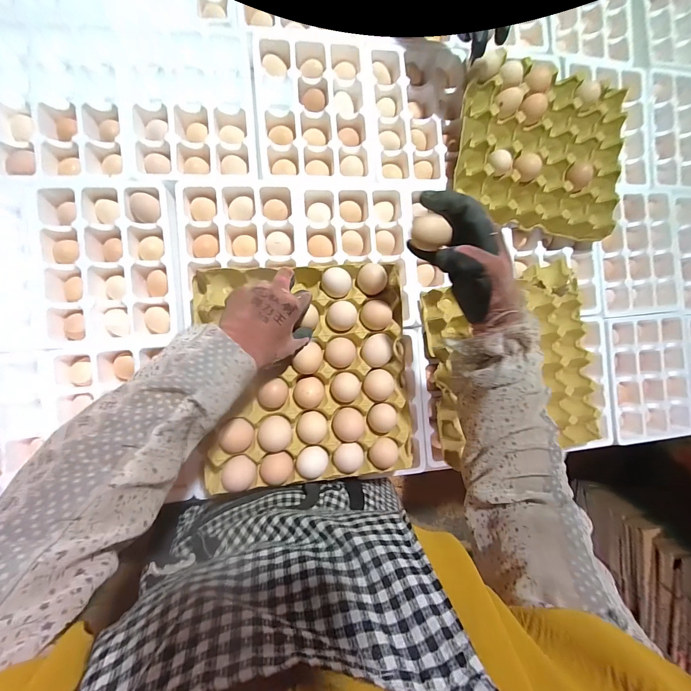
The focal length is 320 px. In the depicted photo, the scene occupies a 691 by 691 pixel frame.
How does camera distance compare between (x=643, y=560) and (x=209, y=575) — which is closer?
(x=209, y=575)

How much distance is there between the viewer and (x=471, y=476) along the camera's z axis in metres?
0.353

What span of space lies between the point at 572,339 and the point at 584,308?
11.2 centimetres

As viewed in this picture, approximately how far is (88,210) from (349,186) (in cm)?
40.2

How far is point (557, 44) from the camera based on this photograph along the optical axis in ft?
2.029

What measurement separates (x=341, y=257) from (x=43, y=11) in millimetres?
575

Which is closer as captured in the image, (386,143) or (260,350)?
(260,350)

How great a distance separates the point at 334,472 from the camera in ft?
1.378

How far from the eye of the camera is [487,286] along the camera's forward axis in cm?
28.5

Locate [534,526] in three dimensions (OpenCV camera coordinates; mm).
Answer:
(172, 164, 288)

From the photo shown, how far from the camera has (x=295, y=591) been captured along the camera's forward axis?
21.0 cm

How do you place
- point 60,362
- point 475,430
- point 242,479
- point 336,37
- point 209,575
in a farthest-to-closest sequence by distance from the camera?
1. point 336,37
2. point 60,362
3. point 242,479
4. point 475,430
5. point 209,575

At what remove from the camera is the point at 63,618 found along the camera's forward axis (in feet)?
0.607

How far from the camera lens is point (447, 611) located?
0.627 feet

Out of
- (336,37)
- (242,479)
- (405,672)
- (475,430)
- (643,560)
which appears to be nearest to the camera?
(405,672)

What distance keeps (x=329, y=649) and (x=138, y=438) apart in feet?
0.656

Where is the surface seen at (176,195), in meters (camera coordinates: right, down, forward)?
(-0.257, -0.228, 0.481)

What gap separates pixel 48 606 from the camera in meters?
0.183

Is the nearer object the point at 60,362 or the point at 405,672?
the point at 405,672

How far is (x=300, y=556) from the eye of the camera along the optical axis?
233 mm

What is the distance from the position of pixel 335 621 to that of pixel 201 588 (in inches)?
3.53

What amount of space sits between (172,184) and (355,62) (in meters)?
0.382

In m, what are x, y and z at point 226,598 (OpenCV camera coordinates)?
(-0.074, 0.158, 0.197)
